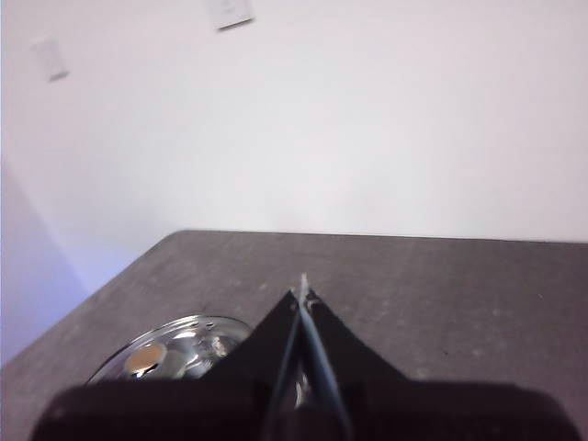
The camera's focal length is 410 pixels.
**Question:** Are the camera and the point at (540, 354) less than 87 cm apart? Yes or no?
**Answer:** yes

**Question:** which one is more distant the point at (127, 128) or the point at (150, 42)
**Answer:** the point at (127, 128)

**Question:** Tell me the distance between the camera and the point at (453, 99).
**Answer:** 68.3 cm

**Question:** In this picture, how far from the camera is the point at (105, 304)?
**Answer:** 89.7 cm

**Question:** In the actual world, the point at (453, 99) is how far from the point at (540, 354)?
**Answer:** 40.3 cm

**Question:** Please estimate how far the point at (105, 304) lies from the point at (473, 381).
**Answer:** 74.0 cm

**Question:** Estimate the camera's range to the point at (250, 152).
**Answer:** 91.9 cm

